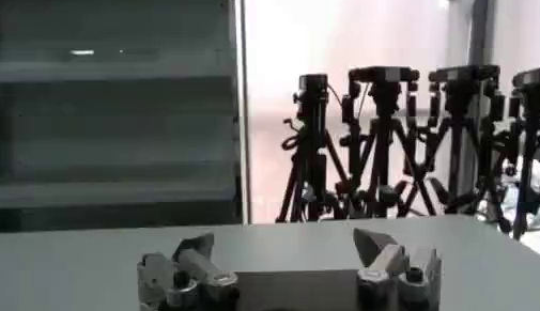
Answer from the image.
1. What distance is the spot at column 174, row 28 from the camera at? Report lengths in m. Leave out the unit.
1.377
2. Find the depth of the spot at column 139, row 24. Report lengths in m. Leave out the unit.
1.369
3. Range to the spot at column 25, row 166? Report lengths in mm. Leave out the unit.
1379
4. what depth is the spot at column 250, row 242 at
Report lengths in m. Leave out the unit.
0.512
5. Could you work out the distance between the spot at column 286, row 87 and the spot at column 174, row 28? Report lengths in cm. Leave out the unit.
51.7
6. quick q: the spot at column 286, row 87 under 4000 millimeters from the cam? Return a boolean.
True
